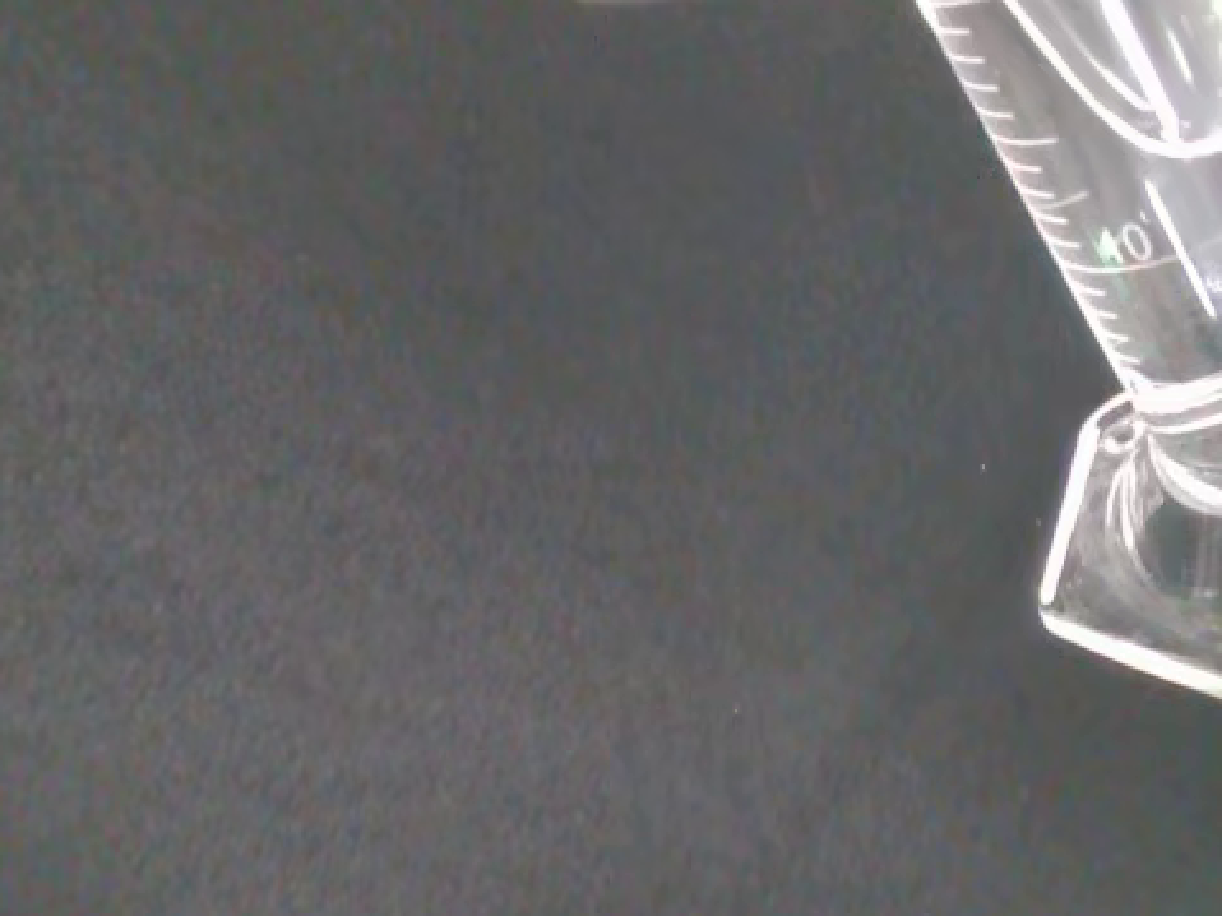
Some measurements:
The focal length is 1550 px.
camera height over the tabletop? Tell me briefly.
The camera is at 27 cm.
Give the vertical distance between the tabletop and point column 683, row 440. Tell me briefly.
It's 0 cm up.
